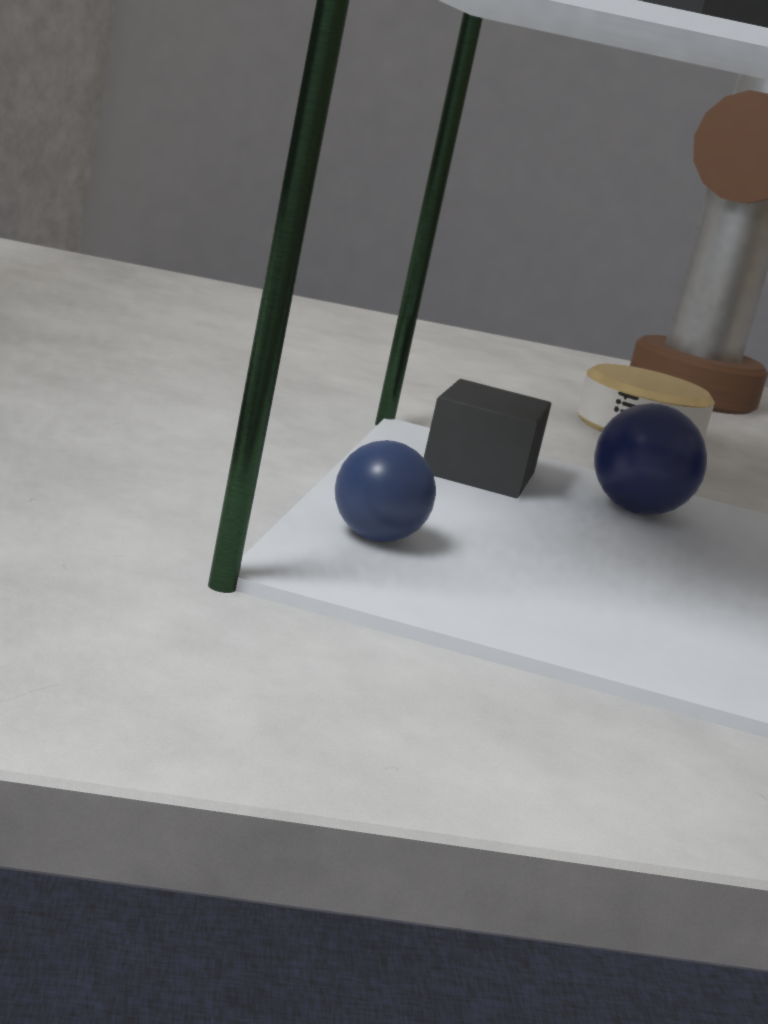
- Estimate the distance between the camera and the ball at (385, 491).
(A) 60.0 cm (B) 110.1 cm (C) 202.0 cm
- A
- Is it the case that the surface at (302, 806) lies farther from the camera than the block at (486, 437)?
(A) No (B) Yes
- A
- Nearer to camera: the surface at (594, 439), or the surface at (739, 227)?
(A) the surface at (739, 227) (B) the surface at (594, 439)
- B
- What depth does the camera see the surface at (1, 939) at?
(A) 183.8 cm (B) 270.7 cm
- A
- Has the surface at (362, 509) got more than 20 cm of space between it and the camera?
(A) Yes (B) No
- A
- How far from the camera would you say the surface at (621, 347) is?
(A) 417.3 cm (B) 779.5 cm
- A
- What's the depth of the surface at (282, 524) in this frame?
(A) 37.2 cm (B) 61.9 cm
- B
